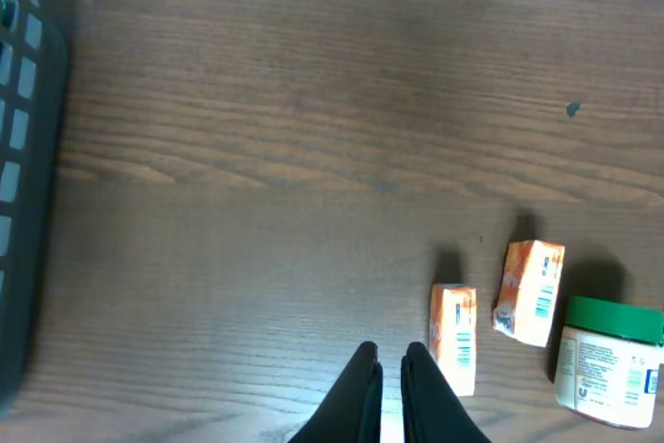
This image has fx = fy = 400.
(1) Along whichever side is longest, how long is the orange box near (523, 315)?
Solution: About 7.3 cm
(2) What's the range from the camera to the jar?
Solution: About 28.0 cm
(3) 2.8 cm: is the orange box near (523, 315) wider than that?
Solution: Yes
(4) What's the distance to the orange box near (523, 315) from the camera position?
Solution: About 28.6 cm
